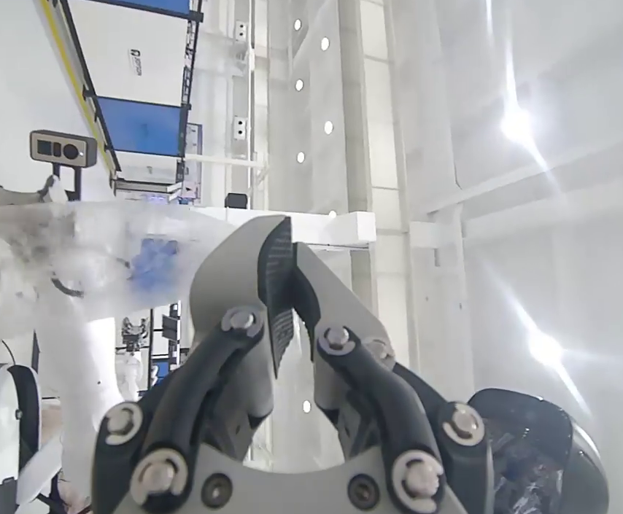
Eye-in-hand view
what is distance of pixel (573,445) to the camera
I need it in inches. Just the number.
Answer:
15.1
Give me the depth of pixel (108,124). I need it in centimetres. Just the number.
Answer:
380.6
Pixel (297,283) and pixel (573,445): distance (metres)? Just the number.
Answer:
0.448
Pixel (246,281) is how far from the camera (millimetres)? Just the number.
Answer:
95
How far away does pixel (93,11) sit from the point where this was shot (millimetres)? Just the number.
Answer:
2426
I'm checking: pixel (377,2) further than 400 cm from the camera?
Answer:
Yep.
